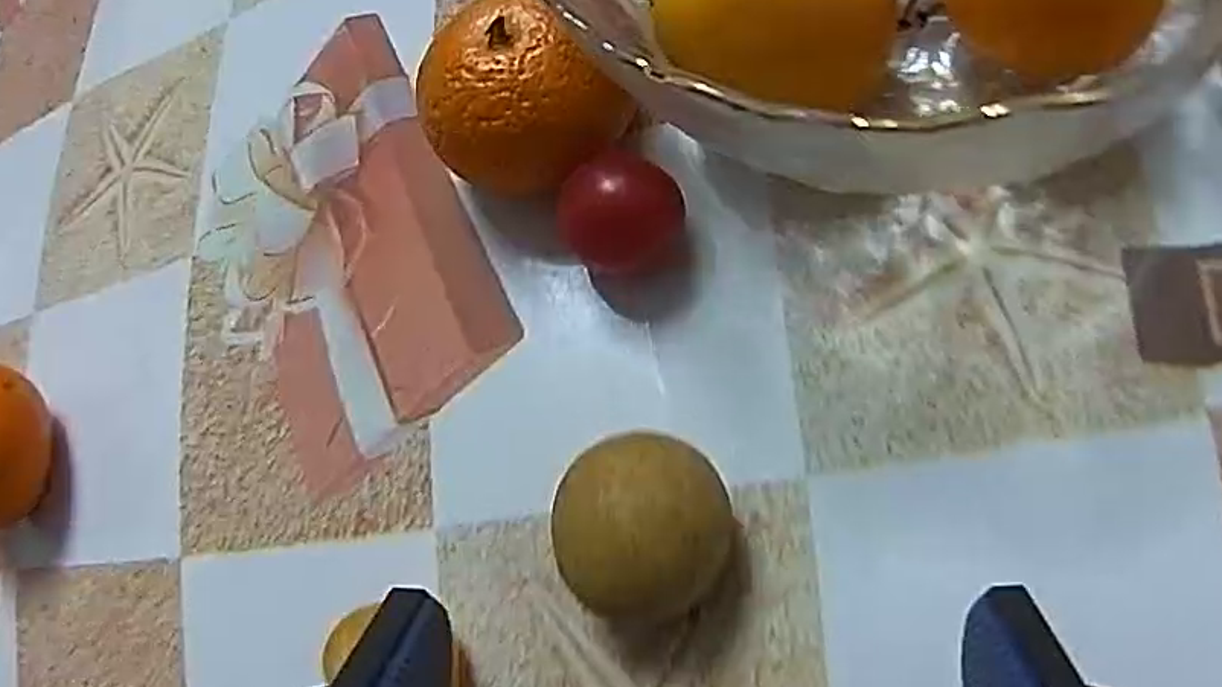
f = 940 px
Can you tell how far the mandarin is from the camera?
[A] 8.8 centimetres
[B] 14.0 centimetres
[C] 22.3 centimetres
[B] 14.0 centimetres
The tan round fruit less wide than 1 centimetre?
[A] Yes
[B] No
[B] No
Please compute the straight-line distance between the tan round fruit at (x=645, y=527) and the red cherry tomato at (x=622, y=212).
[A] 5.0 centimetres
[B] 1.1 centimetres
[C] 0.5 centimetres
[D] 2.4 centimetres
[A] 5.0 centimetres
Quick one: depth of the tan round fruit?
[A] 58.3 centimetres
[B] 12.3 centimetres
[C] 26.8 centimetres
[B] 12.3 centimetres
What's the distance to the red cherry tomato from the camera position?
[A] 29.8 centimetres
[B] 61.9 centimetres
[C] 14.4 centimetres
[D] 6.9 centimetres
[C] 14.4 centimetres
